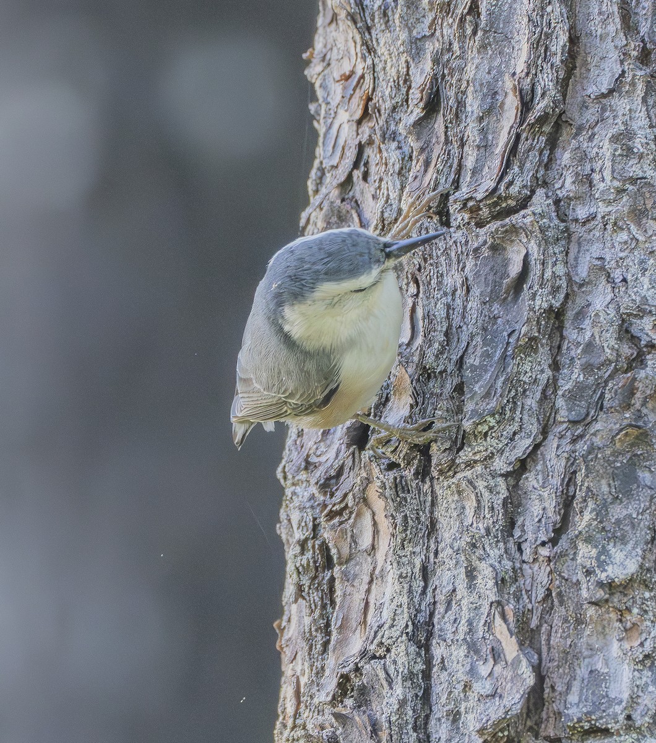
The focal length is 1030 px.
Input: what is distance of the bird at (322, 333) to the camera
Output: 415 mm
